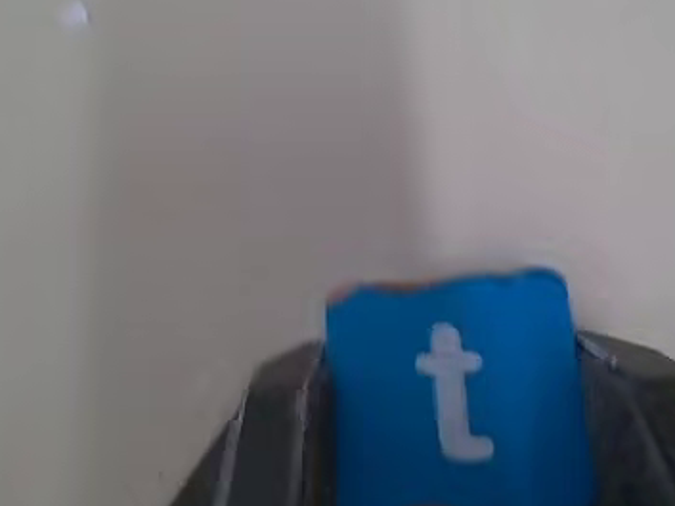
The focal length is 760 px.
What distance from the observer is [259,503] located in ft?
0.213

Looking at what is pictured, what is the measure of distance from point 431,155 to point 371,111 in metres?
0.012

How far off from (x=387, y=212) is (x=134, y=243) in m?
0.037

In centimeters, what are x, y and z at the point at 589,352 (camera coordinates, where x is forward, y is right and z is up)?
(9.0, 3.1, -1.2)

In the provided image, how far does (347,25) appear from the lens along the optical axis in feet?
0.403

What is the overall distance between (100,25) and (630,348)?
0.315 feet

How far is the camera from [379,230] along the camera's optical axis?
106mm

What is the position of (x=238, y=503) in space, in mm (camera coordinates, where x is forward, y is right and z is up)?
(65, -9, -22)

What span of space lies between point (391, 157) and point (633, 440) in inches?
2.20

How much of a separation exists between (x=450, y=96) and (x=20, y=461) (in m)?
0.082

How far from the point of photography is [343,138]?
0.115 meters

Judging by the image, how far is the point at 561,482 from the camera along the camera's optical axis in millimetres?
86

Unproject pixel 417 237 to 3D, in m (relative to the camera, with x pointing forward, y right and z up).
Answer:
(0.105, 0.011, 0.002)

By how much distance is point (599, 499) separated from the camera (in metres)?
0.082

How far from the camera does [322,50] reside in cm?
12.2

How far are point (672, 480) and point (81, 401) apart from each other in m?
0.078

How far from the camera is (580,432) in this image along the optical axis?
8.8 centimetres

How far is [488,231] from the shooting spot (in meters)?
0.103
